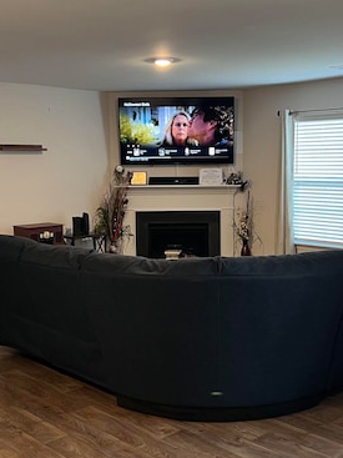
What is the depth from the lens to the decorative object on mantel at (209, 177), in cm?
726.2
